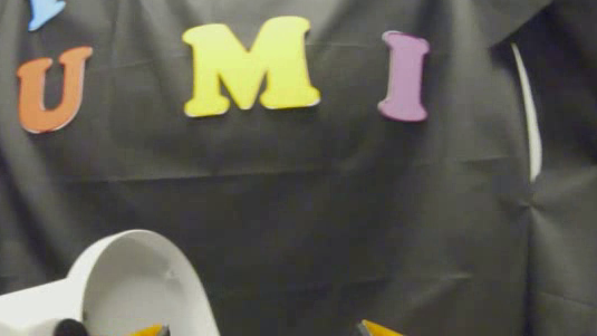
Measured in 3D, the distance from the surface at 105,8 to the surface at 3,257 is 44.6 inches.
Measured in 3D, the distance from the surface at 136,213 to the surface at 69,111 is 18.8 inches.
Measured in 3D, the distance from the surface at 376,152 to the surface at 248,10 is 26.3 inches.
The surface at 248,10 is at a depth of 42.3 inches.
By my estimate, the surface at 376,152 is 42.1 inches from the camera.
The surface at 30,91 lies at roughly 40.2 inches from the camera.
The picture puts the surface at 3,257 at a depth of 37.3 inches.
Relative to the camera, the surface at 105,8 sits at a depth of 42.1 inches.
